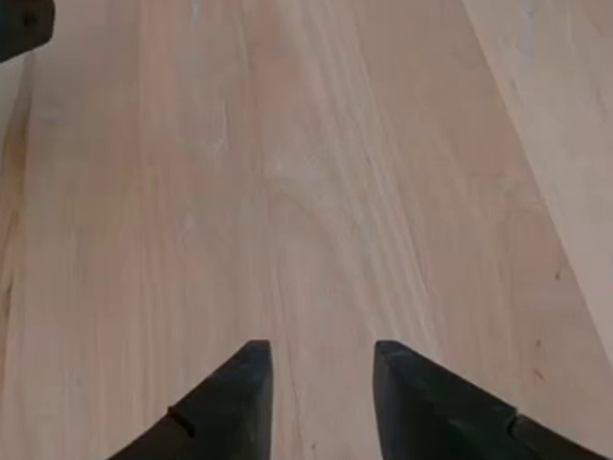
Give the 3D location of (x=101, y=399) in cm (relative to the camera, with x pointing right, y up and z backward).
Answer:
(-6.4, -5.3, -17.3)

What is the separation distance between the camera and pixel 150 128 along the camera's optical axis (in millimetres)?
228

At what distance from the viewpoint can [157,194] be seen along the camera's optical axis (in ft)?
0.70

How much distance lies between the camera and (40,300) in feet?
0.63

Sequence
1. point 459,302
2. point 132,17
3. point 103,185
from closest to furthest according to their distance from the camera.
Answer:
point 459,302
point 103,185
point 132,17

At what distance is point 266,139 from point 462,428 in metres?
0.17

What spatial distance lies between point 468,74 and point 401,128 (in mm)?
38

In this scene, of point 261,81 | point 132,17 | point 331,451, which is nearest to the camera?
point 331,451

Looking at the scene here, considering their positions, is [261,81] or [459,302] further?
[261,81]

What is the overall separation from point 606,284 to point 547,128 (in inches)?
2.50

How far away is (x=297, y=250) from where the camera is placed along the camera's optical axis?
0.20 m

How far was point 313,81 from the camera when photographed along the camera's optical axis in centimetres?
23.7

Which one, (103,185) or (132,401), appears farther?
(103,185)

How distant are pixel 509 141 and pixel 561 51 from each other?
52mm

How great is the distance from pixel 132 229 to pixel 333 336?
0.08 metres

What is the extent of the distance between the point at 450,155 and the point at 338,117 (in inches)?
1.73

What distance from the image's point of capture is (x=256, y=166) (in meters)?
0.22

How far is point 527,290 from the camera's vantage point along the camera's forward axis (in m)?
0.19

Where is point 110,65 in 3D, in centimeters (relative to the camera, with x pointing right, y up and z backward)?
(-8.4, 7.0, -24.7)

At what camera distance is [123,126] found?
0.23m

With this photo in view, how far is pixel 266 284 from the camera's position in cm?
19.2

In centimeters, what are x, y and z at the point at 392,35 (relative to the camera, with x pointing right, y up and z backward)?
(3.5, 8.0, -24.9)

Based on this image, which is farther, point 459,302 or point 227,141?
point 227,141
